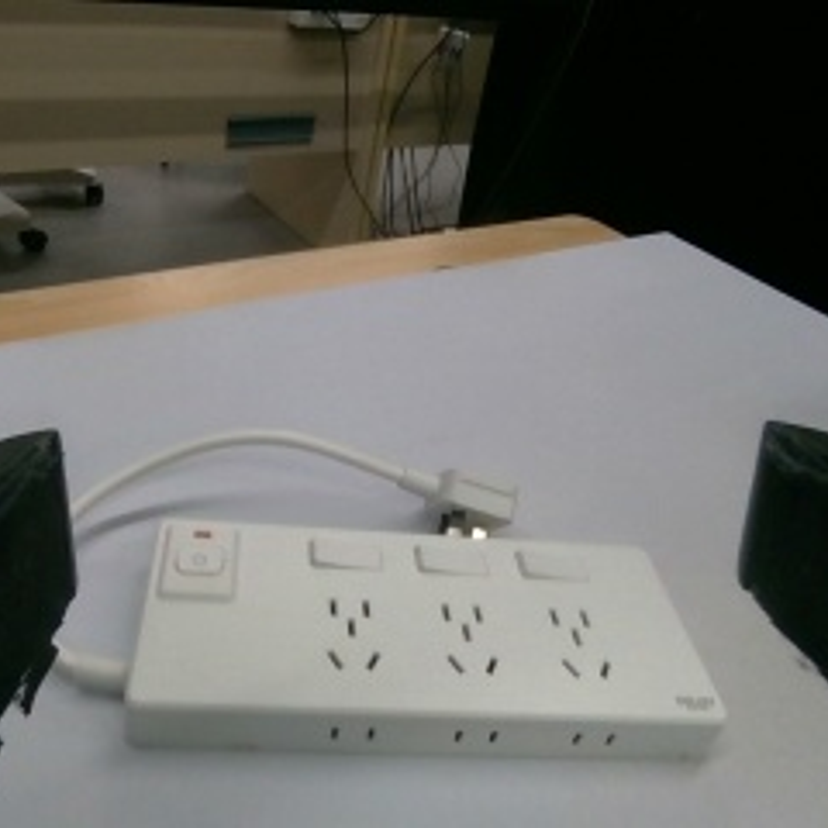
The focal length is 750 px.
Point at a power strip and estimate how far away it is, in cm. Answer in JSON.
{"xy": [336, 639], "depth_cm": 27.0}
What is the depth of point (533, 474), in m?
0.402
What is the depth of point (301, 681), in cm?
25.6
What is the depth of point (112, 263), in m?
1.808
